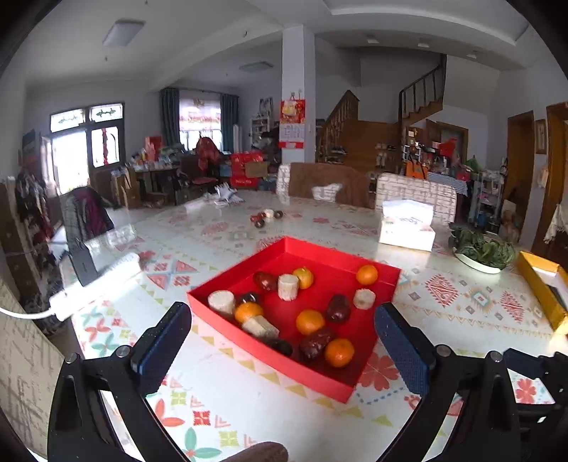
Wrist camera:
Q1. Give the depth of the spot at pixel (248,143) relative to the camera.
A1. ~6.69 m.

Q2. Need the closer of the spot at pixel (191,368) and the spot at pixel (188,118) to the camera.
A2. The spot at pixel (191,368).

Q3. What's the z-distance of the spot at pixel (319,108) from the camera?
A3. ~4.93 m.

